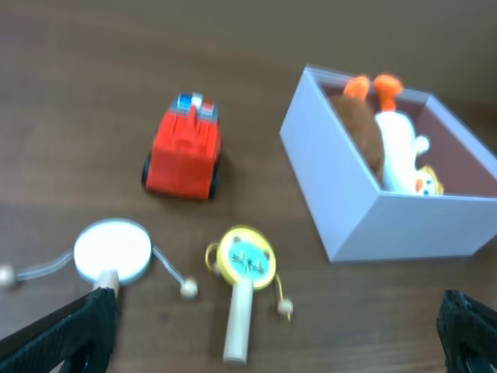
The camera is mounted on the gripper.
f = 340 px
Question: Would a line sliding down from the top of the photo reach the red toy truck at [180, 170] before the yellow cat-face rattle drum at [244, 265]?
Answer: Yes.

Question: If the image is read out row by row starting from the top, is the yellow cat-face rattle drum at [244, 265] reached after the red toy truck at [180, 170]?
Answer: Yes.

